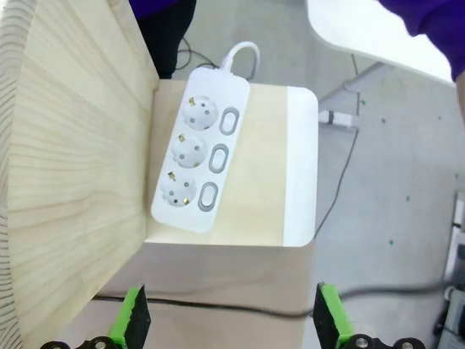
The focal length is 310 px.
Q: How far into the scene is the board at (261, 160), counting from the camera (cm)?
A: I'd estimate 36.1 centimeters.
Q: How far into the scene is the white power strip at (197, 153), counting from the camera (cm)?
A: I'd estimate 31.6 centimeters.
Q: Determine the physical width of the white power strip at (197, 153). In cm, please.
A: I'd estimate 6.7 centimeters.
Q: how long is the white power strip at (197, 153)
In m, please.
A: I'd say 0.178 meters.
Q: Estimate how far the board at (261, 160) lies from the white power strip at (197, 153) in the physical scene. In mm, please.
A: Straight line: 85 millimeters.
